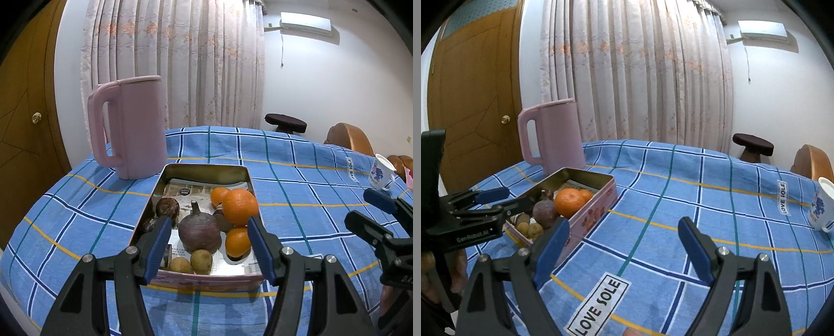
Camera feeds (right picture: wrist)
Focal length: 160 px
How much distance separates the camera from the tall pink jug near 553,134? Answer in a sentence.

The distance between the camera and the tall pink jug near 553,134 comes out to 384 mm.

When you look at this picture and think about how far things are from the camera, which would you say is nearer, the pink metal tin near 597,214 or the largest near 570,202? Answer in a sentence.

Of the pink metal tin near 597,214 and the largest near 570,202, the camera is closer to the largest.

Tell me if the stem near 544,195 is beyond 690 mm from the camera.

no

Looking at this photo, what's the depth of pixel 715,64? Tell me briefly.

The image puts pixel 715,64 at a depth of 1380 mm.

Would pixel 716,288 be more than 100 mm from the camera in this shot?

no

How far does the camera sit from pixel 504,102? Tell me briefly.

Pixel 504,102 has a depth from the camera of 738 mm.

